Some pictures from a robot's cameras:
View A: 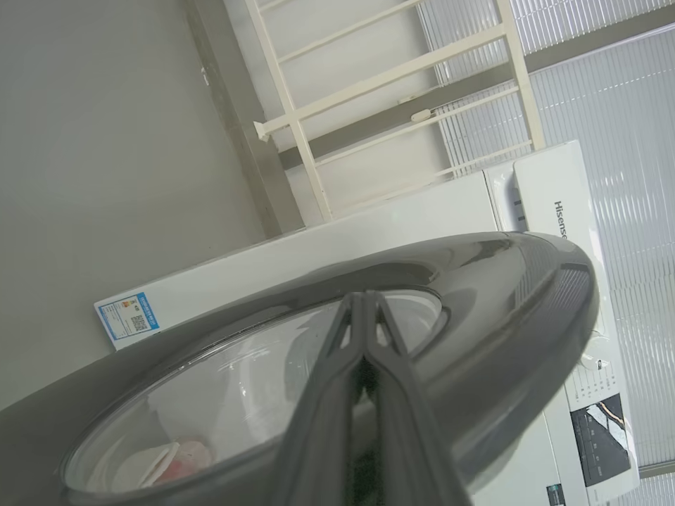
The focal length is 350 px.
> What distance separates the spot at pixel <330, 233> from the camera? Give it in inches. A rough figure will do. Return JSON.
{"answer_in": 19}
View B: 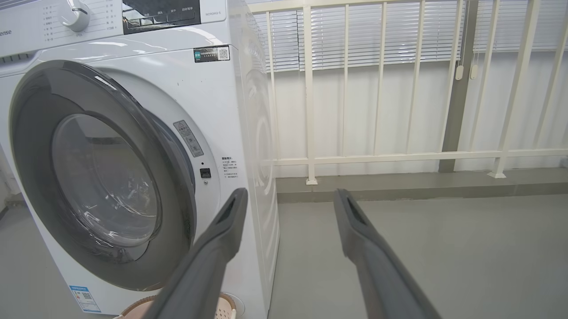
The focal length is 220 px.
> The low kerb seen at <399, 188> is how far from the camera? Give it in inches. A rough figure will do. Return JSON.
{"answer_in": 50}
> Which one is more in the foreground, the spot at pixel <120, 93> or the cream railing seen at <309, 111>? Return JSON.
{"answer": "spot at pixel <120, 93>"}
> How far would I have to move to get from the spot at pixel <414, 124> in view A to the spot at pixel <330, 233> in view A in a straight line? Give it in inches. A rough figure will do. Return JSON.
{"answer_in": 31}
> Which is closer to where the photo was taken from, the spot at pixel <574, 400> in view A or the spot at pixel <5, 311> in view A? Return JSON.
{"answer": "spot at pixel <574, 400> in view A"}
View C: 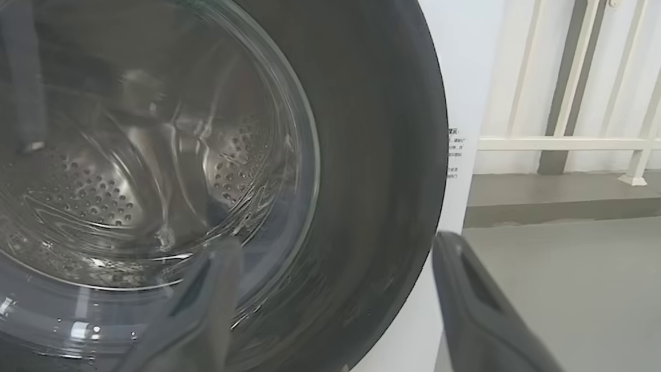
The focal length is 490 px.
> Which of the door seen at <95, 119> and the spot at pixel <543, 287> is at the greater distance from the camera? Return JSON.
{"answer": "spot at pixel <543, 287>"}
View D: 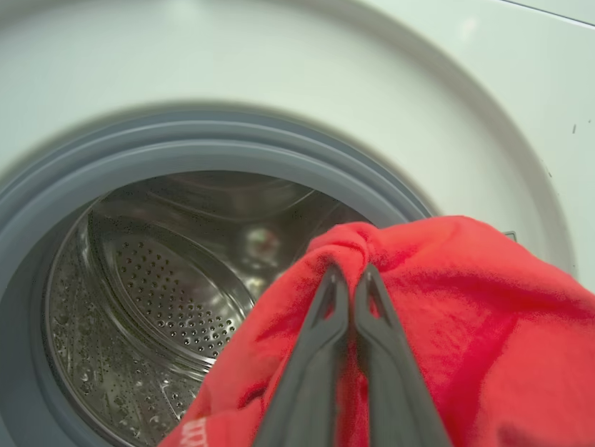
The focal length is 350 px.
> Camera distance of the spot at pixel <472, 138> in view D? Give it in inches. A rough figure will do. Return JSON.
{"answer_in": 7}
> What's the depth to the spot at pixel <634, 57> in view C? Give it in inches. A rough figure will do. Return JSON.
{"answer_in": 57}
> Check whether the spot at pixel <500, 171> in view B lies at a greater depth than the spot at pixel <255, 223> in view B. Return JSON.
{"answer": true}
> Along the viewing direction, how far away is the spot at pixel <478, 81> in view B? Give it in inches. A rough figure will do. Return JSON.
{"answer_in": 50}
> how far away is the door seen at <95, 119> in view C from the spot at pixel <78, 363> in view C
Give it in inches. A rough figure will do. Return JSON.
{"answer_in": 7}
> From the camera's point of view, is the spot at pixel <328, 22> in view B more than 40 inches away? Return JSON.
{"answer": true}
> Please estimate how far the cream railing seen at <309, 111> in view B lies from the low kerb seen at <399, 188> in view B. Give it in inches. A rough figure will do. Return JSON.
{"answer_in": 27}
